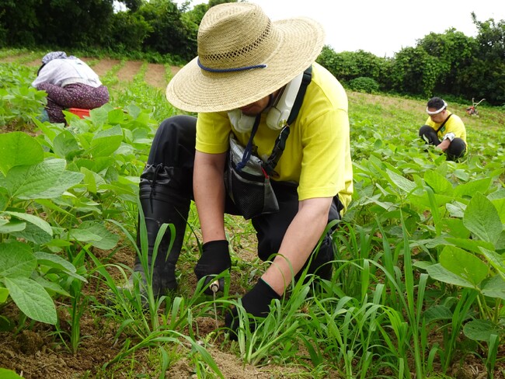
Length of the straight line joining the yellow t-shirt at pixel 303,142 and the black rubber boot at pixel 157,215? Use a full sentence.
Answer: Measured point to point, the yellow t-shirt at pixel 303,142 and the black rubber boot at pixel 157,215 are 47 cm apart.
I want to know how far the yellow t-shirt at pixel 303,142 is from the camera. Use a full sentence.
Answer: In this image, the depth of the yellow t-shirt at pixel 303,142 is roughly 212 cm.
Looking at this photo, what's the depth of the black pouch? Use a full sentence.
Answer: From where the picture was taken, the black pouch is about 220 cm away.
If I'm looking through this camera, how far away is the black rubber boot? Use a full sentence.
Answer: The black rubber boot is at a depth of 223 cm.
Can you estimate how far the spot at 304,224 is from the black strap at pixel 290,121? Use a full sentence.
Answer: The real-world distance between the black strap at pixel 290,121 and the spot at 304,224 is approximately 29 cm.
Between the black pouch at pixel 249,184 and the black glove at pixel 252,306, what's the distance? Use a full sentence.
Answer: The direct distance between the black pouch at pixel 249,184 and the black glove at pixel 252,306 works out to 39 cm.
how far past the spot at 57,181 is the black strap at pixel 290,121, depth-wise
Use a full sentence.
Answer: The black strap at pixel 290,121 sits deeper in the scene than the spot at 57,181, by 42 cm.
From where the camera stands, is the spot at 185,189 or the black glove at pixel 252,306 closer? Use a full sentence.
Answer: Checking the spot at 185,189 against the black glove at pixel 252,306, the one with less depth is the black glove at pixel 252,306.
